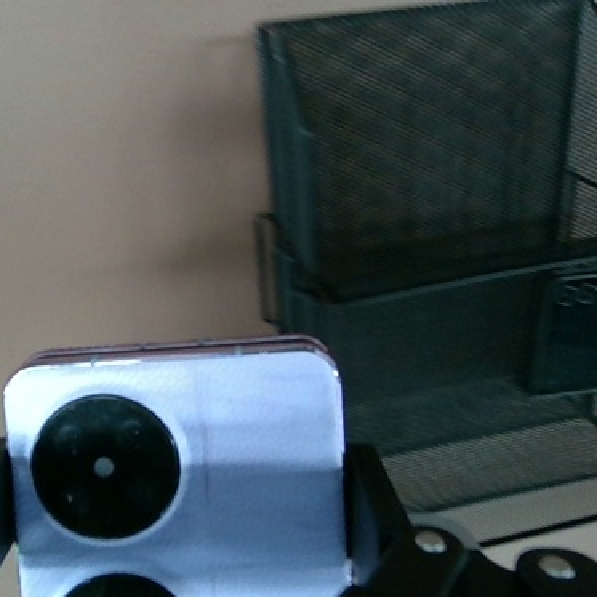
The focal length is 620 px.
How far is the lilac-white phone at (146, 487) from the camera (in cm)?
14.1
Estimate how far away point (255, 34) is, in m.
0.42
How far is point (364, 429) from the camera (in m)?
0.54
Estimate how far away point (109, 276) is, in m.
0.46
